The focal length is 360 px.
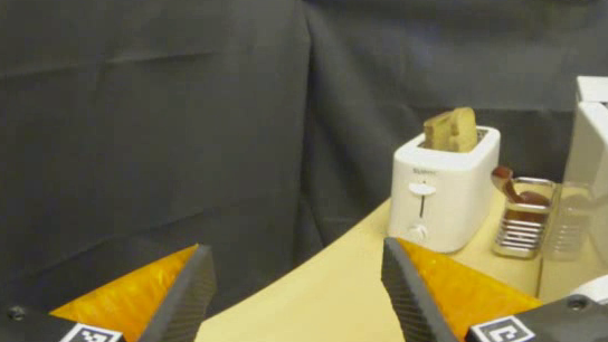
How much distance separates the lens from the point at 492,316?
0.089m

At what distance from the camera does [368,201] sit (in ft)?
3.266

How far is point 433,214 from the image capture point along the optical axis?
492 mm

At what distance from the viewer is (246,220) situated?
2.832 ft

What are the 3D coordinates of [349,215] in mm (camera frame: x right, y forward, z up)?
(132, 1050, -152)

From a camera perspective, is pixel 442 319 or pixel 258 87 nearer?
pixel 442 319

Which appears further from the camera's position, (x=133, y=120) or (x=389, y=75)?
(x=389, y=75)

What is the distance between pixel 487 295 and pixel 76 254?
27.28 inches

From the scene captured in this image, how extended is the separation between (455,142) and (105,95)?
600 mm

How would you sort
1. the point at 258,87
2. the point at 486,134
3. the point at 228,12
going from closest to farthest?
1. the point at 486,134
2. the point at 228,12
3. the point at 258,87

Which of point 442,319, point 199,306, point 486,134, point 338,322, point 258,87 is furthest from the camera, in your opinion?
point 258,87

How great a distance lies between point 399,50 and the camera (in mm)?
795

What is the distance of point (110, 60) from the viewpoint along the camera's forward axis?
0.548 metres

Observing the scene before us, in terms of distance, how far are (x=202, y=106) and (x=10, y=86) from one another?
0.396m

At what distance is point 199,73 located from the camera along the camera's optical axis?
691mm

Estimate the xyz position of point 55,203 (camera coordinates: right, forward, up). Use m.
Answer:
(-0.437, 0.531, -0.096)

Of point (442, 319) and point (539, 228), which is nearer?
point (442, 319)

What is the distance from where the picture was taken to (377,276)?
19.32 inches

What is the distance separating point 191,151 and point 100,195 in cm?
22.0

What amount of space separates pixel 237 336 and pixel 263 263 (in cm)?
55.4

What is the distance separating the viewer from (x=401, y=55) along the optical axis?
0.796 metres

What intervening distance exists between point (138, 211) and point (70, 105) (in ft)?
0.870

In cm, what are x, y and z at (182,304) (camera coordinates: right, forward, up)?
(-3.9, 11.0, -5.4)
